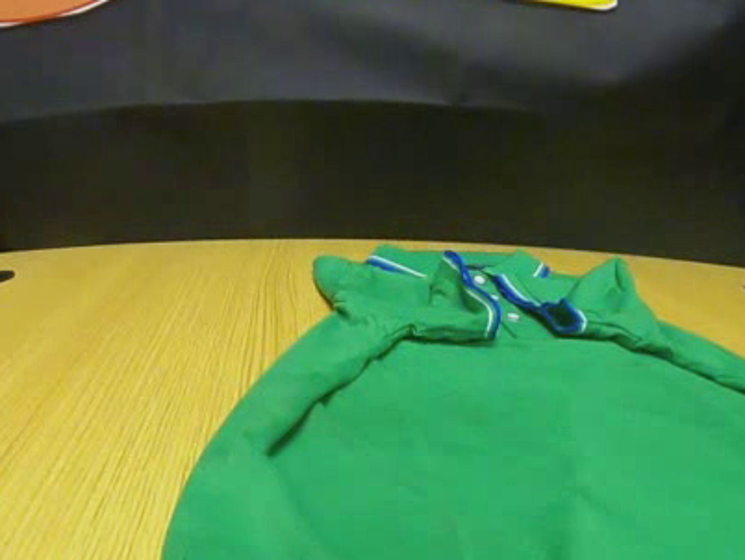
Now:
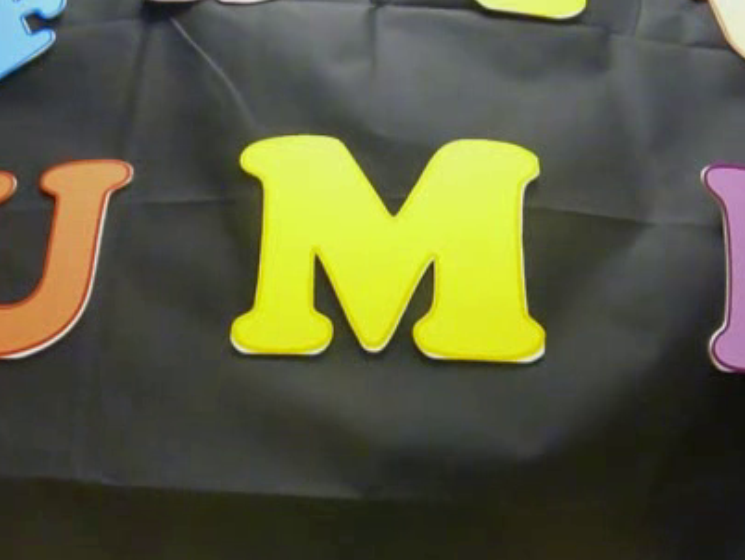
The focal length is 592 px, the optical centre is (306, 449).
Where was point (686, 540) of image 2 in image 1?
out of view
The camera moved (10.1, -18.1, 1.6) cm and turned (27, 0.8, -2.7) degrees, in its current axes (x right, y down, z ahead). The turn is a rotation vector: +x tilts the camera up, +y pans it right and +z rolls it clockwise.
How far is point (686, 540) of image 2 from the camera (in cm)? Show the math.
In image 1: out of view, so can't triangulate
Depth ~ 66.2 cm
